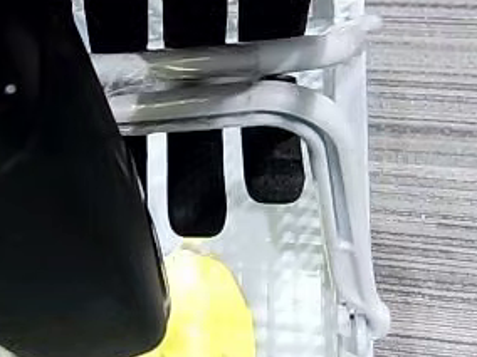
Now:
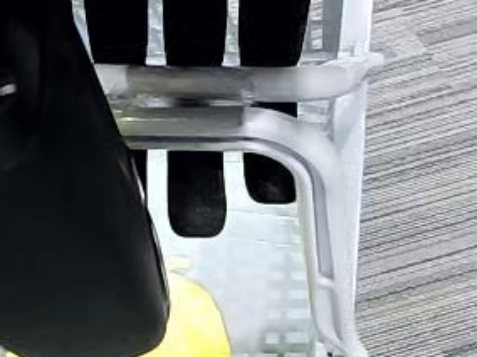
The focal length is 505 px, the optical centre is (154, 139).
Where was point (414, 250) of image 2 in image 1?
out of view
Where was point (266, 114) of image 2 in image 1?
moved
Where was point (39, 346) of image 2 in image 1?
on the gripper
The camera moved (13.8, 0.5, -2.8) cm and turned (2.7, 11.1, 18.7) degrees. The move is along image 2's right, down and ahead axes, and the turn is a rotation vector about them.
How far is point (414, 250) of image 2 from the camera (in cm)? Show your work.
In image 1: out of view, so can't triangulate
Estimated depth ≈ 61.5 cm
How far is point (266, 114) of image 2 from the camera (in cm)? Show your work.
In image 1: it moved, so can't triangulate
Estimated depth ≈ 10.0 cm
